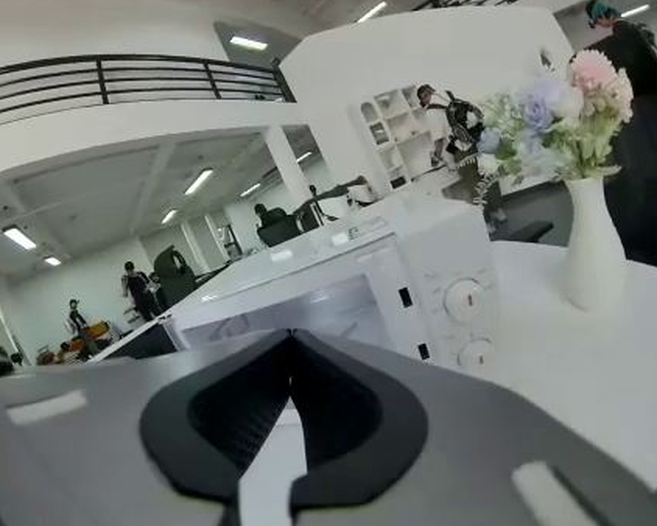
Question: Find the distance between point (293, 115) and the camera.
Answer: ~3.41 meters

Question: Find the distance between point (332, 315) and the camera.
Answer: ~0.57 meters

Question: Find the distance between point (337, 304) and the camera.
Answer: ~0.58 meters

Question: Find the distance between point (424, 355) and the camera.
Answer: ~0.29 meters

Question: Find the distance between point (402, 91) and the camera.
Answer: ~2.45 meters

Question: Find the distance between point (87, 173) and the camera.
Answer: ~1.94 meters

